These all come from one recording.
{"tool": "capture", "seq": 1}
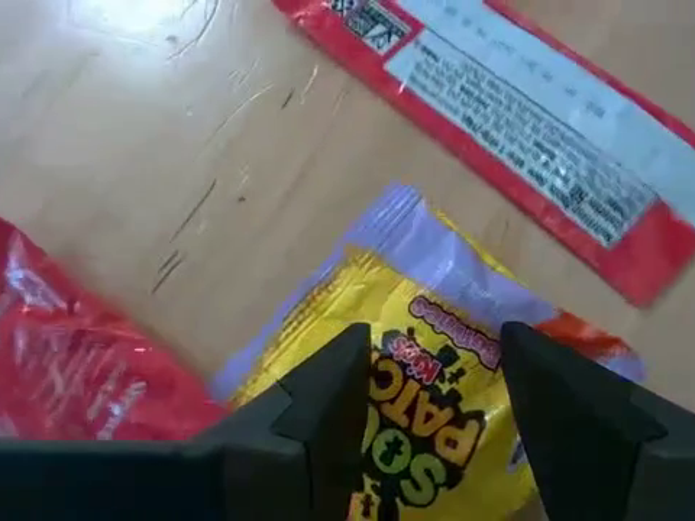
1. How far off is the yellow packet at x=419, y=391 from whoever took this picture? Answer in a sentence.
Along the camera's viewing axis, the yellow packet at x=419, y=391 is 10.7 cm out.
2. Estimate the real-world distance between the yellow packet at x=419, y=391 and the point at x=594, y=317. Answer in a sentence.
Between the yellow packet at x=419, y=391 and the point at x=594, y=317, the distance is 4.8 cm.
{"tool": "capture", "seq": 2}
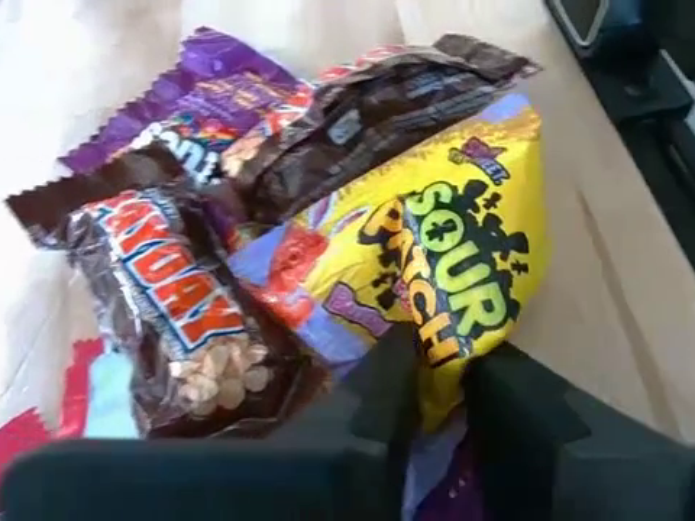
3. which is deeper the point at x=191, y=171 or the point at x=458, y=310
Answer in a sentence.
Comparing the point at x=191, y=171 with the point at x=458, y=310, the object at greater depth is the point at x=191, y=171.
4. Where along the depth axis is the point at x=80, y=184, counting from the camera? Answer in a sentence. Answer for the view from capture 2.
Looking through the camera, the point at x=80, y=184 is about 14.0 cm away.
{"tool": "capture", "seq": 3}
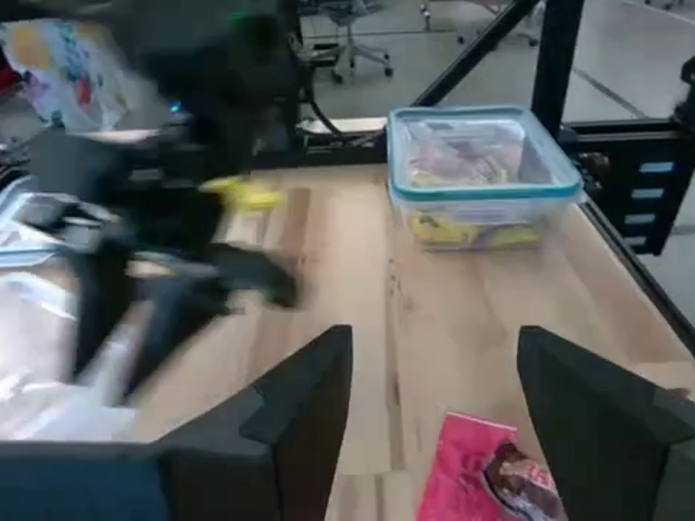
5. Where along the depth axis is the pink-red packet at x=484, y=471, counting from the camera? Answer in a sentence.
The estimated depth of the pink-red packet at x=484, y=471 from the camera is 28.1 cm.
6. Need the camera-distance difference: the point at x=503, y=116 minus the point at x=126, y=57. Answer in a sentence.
The depth of the point at x=503, y=116 exceeds that of the point at x=126, y=57 by 34.8 cm.
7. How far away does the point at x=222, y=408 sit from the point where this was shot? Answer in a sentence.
Seen from the camera, the point at x=222, y=408 lies at a depth of 6.8 cm.
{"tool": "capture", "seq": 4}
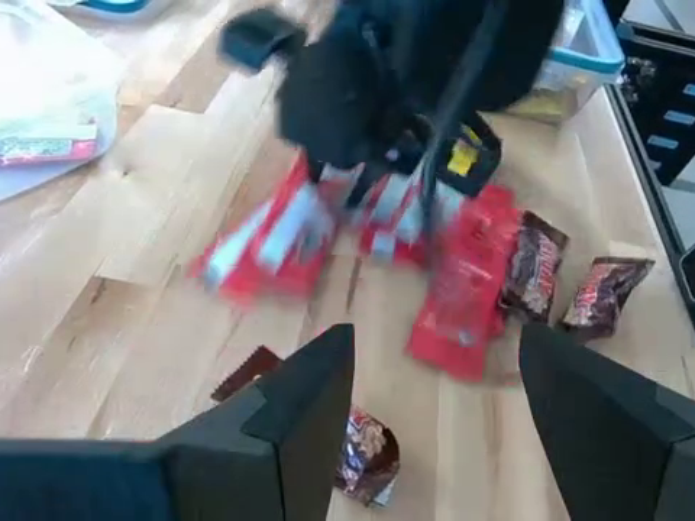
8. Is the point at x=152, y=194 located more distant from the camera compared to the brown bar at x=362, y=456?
Yes.
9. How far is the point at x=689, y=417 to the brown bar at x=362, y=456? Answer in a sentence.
distance from the point at x=689, y=417 to the brown bar at x=362, y=456 is roughly 18.2 cm
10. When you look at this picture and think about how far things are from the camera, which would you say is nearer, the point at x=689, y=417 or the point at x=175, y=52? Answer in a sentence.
In the comparison between the point at x=689, y=417 and the point at x=175, y=52, the closer to the camera is the point at x=689, y=417.
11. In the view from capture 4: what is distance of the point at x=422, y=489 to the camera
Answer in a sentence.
The camera is separated from the point at x=422, y=489 by 23.4 cm.
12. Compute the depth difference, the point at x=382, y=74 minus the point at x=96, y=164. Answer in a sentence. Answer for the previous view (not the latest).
Compared with the point at x=96, y=164, the point at x=382, y=74 is farther from the lens by 317.3 cm.
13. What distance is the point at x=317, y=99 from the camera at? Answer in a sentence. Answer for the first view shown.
The z-distance from the camera to the point at x=317, y=99 is 14.5 cm.
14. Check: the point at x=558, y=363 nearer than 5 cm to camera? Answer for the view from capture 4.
No.
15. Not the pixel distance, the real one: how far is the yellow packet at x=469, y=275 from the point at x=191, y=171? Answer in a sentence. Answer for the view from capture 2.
The real-world distance between the yellow packet at x=469, y=275 and the point at x=191, y=171 is approximately 8.7 cm.
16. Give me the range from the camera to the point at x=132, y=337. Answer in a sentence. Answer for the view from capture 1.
The point at x=132, y=337 has a depth from the camera of 13.0 cm.
